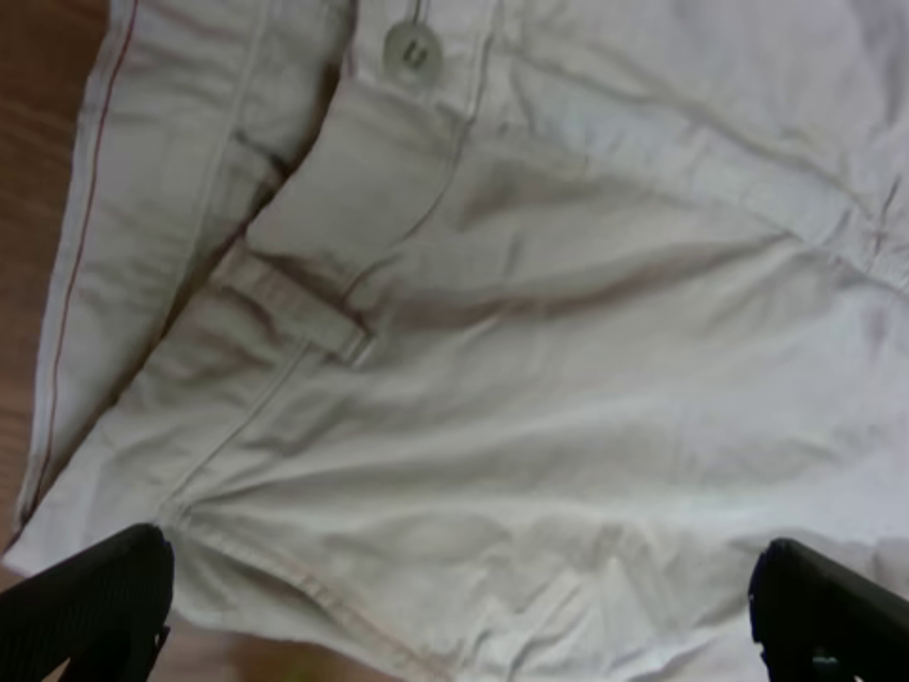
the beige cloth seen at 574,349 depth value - 0.240 m
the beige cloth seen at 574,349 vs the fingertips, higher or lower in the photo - higher
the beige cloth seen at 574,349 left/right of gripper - right
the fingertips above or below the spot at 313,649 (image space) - above
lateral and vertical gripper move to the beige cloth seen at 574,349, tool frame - right 0.043 m / down 0.036 m
